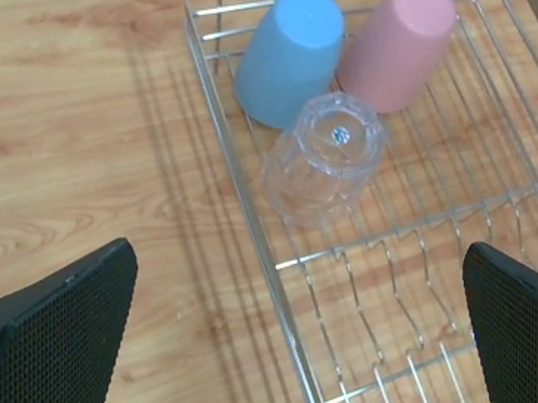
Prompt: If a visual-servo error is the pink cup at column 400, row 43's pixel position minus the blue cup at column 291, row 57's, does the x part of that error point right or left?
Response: right

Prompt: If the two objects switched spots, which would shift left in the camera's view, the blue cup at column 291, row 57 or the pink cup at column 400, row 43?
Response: the pink cup

